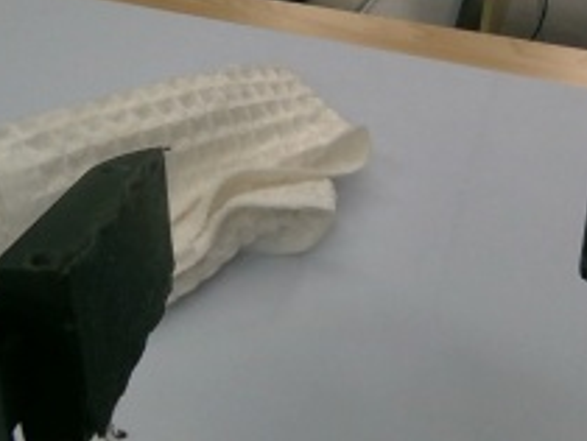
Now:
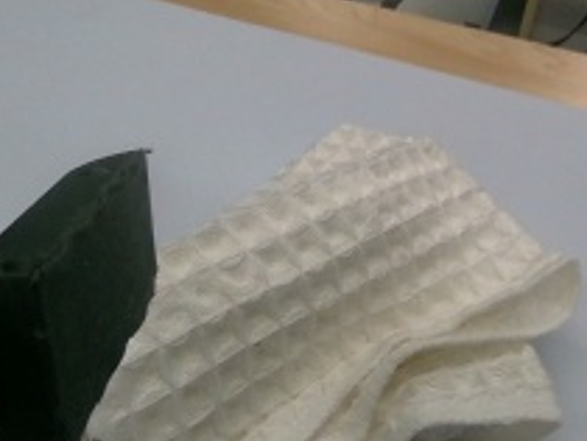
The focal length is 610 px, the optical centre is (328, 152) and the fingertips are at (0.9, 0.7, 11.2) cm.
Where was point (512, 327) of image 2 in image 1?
[317, 170]
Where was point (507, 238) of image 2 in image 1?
[329, 123]
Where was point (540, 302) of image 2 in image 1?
[339, 155]
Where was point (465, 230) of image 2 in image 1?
[297, 118]
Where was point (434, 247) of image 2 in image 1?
[270, 126]
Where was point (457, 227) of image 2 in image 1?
[290, 115]
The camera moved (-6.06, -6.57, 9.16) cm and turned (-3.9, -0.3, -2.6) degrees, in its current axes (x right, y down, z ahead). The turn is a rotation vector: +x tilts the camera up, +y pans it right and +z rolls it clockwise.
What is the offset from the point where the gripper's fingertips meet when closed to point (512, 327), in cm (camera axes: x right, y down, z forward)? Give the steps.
Match in image 1: (317, 170)
Lens distortion: small
Without the rotation = (317, 170) rotated by (3.9, 0.3, 2.6) degrees = (320, 128)
Disparity in y = 128 − 327 = -199 px
Pixels from centre = 128 − 152 = -24 px
Depth = (focal length × move down − pixels from centre × move ahead) / disparity = (610 × (-6.57) − (-24) × 9.16) / (-199) = (-4007.7 − (-219.84)) / (-199) = -3787.86 / (-199) = 19.0 cm
Right of the camera = (x − centre x) × depth / focal length = (512 − 328) × 19.0 / 610 = 5.7 cm
Down from the camera = (y − centre y) × depth / focal length = (327 − 152) × 19.0 / 610 = 5.5 cm
Offset = (right, down, depth) − fingertips = (5.7, 5.5, 19.0) − (0.9, 0.7, 11.2) = (4.8, 4.8, 7.8) cm
Between the fingers? no
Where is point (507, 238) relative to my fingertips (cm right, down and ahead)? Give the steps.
Match in image 1: (329, 123)
Lens distortion: small
Without the rotation = (329, 123) rotated by (3.9, 0.3, 2.6) degrees = (334, 81)
Disparity in x = 334 − 507 = -173 px
Pixels from centre = 334 − 328 = 6 px
Depth = (focal length × move right − pixels from centre × move ahead) / disparity = (610 × (-6.06) − 6 × 9.16) / (-173) = (-3696.6 − 54.96) / (-173) = -3751.56 / (-173) = 21.7 cm
Right of the camera = (x − centre x) × depth / focal length = (507 − 328) × 21.7 / 610 = 6.4 cm
Down from the camera = (y − centre y) × depth / focal length = (238 − 152) × 21.7 / 610 = 3.1 cm
Offset = (right, down, depth) − fingertips = (6.4, 3.1, 21.7) − (0.9, 0.7, 11.2) = (5.5, 2.4, 10.5) cm
Between the fingers? no
